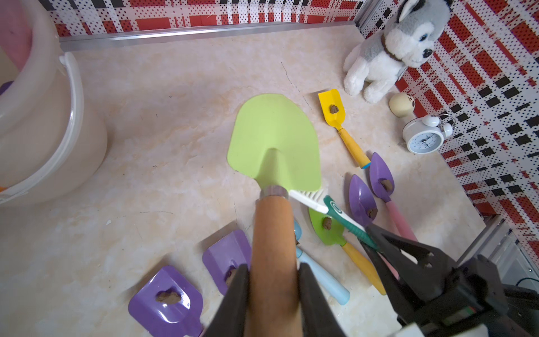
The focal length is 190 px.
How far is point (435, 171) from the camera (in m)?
0.530
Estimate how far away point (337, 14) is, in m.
0.641
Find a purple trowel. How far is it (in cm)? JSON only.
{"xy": [167, 318], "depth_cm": 26.5}
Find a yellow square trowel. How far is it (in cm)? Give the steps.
Location: (334, 111)
Edges: (325, 91), (359, 166)
Size in the image = √((359 - 325)² + (166 - 91)²) = 82 px
Actual size ≈ 19.5 cm
Depth = focal length · actual size / size in the image = 190 · 19.5 / 82 = 45.2 cm
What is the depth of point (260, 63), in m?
0.475
